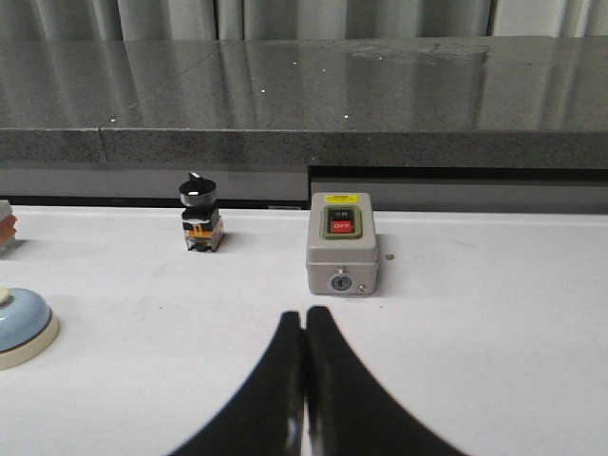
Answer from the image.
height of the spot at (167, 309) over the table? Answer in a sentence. It's 0.0 inches up.
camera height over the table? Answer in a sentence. The camera is at 9.9 inches.
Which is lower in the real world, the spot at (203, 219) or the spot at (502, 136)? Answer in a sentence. It's the spot at (203, 219).
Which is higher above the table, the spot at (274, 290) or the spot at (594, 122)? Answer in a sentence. The spot at (594, 122) is higher.
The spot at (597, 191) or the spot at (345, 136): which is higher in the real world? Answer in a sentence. It's the spot at (345, 136).
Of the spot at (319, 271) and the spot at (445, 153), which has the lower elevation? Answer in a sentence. It's the spot at (319, 271).
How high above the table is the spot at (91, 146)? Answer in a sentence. It's 3.1 inches up.
